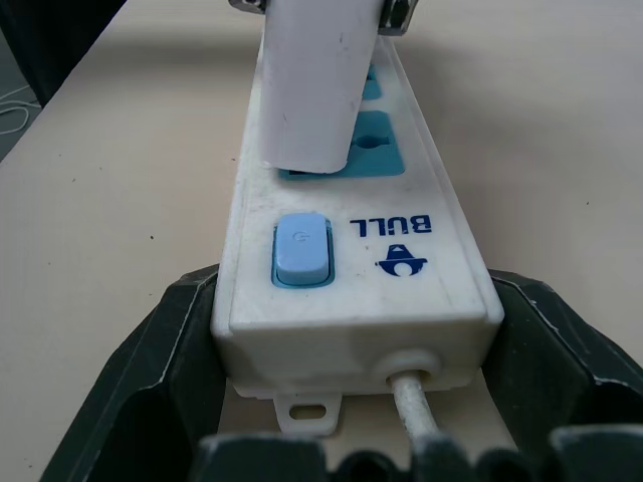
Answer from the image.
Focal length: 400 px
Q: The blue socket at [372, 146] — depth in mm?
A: Around 113 mm
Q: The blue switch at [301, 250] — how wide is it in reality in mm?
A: Around 11 mm
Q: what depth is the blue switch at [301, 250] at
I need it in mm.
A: Around 79 mm
